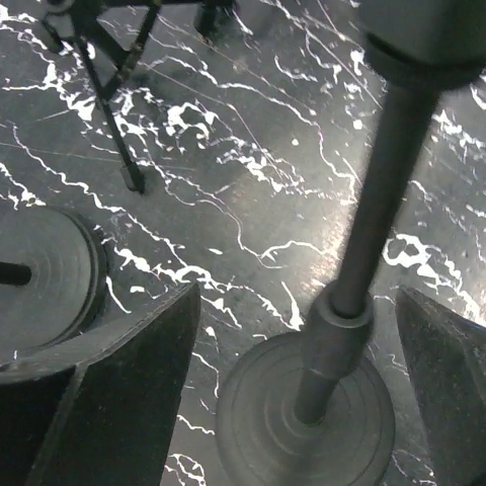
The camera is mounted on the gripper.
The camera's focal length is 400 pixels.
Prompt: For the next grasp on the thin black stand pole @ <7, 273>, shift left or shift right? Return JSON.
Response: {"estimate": "left"}

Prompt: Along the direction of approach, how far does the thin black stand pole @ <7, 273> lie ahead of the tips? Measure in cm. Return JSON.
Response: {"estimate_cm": 8.3}

